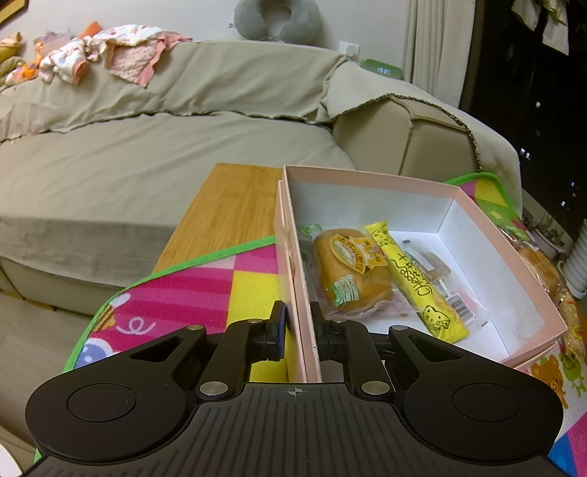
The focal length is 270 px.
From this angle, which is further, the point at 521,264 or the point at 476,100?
the point at 476,100

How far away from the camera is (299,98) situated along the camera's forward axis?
0.83 m

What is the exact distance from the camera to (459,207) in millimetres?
252

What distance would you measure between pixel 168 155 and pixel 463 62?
826 millimetres

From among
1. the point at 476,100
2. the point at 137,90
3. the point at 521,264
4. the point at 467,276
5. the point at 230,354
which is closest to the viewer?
the point at 230,354

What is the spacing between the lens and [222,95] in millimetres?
814

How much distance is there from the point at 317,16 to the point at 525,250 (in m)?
1.01

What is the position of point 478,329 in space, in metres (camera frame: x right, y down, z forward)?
(0.156, 0.075, 0.188)

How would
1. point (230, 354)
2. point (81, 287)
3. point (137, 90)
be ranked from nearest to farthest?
1. point (230, 354)
2. point (81, 287)
3. point (137, 90)

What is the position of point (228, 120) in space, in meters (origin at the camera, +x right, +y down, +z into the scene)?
(-0.195, -0.356, 0.736)

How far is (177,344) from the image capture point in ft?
0.26

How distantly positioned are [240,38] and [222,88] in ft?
0.79

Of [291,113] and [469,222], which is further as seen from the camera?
[291,113]

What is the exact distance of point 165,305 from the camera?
177mm

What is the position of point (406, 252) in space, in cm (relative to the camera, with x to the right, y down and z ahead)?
(10.8, 1.0, 25.1)

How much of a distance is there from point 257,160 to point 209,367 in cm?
53.6

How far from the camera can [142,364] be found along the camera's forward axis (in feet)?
0.21

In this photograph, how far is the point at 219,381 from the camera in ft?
0.20

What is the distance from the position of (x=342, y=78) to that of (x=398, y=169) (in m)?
0.44

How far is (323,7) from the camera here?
799 millimetres

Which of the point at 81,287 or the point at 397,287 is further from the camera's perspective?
the point at 81,287

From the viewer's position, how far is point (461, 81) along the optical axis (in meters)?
0.58

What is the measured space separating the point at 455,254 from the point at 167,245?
0.954 feet
